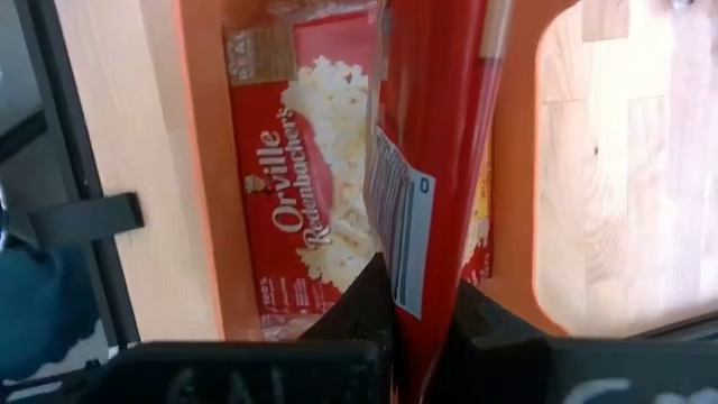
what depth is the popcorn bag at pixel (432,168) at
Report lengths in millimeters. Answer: 60mm or so.
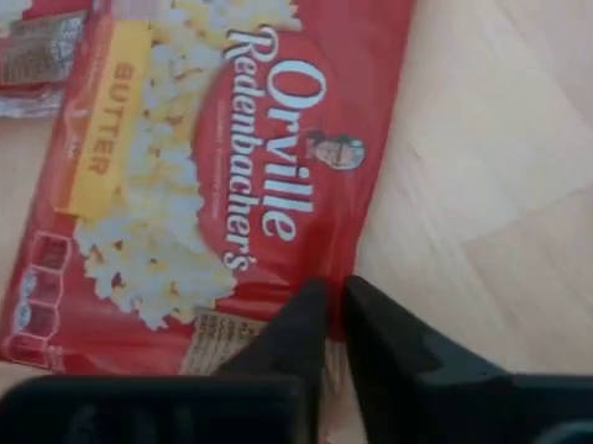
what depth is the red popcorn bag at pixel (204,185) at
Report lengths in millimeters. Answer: 110mm or so.
